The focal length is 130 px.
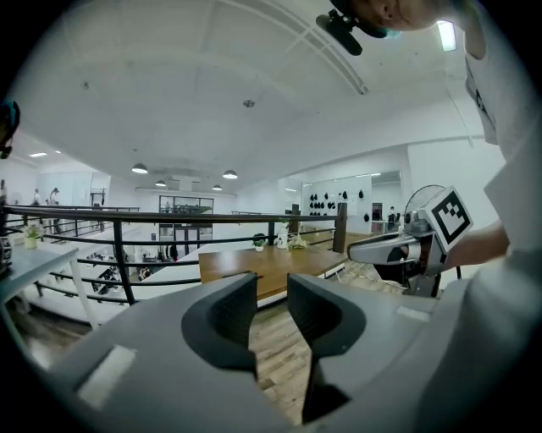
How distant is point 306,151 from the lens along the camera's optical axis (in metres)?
2.895

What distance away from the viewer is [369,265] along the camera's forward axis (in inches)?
88.44

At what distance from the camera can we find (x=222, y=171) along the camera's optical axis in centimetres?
558.2

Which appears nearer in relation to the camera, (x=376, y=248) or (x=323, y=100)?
(x=376, y=248)

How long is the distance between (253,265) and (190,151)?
16.085 ft

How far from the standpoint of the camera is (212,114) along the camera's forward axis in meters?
2.512

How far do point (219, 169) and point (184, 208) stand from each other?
9.799ft

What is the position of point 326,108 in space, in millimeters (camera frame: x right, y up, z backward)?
(1262, 2489, -2397)

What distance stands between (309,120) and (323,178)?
8.113 ft

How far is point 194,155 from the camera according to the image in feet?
13.391

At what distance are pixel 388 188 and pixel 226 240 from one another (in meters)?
6.269

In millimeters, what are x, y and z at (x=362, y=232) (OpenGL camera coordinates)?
(2877, -648, -3583)

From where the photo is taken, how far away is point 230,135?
3404 millimetres

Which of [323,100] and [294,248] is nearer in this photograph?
[294,248]

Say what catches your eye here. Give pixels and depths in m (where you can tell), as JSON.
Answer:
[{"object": "black railing", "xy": [127, 221]}, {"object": "table", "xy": [271, 262], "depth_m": 0.804}]

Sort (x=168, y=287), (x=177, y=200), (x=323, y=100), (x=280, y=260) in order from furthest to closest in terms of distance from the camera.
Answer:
(x=177, y=200) > (x=323, y=100) > (x=168, y=287) > (x=280, y=260)

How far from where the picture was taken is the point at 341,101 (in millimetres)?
2015

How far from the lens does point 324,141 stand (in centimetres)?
249.5
